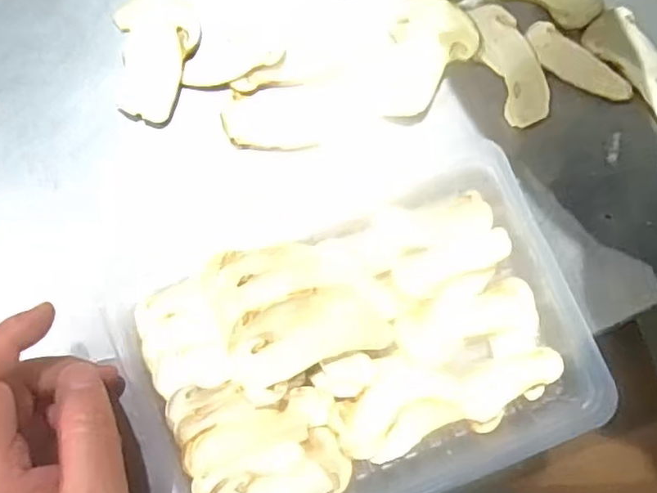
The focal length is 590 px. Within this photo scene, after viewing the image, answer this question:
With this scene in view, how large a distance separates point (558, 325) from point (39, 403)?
0.244m

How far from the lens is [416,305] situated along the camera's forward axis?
0.297 meters

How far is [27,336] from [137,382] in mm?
55

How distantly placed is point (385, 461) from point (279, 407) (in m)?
0.057

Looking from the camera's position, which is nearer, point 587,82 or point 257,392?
point 257,392

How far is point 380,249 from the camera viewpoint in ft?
0.978

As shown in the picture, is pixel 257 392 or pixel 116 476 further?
pixel 257 392

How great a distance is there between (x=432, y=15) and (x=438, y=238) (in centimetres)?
12.2

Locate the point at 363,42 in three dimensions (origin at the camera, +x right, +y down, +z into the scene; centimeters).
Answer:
(1.9, -11.0, 32.7)

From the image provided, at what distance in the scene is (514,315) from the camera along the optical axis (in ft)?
0.972

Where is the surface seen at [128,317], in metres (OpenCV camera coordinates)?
(-0.094, 0.034, 0.275)

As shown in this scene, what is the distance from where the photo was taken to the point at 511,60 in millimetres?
323

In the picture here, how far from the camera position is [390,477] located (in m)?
0.280

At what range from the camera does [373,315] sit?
0.292 metres

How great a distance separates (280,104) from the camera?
31.7 centimetres

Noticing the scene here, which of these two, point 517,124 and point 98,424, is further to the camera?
point 517,124

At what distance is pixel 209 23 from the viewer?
12.73 inches

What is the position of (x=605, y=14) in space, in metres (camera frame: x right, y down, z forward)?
(0.149, -0.125, 0.333)

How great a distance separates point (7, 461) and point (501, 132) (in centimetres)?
27.2

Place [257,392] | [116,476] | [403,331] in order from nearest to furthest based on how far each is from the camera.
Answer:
[116,476], [257,392], [403,331]

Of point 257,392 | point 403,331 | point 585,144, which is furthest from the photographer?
point 585,144

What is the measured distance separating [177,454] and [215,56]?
20.4cm

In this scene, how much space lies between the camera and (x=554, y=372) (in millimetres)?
292
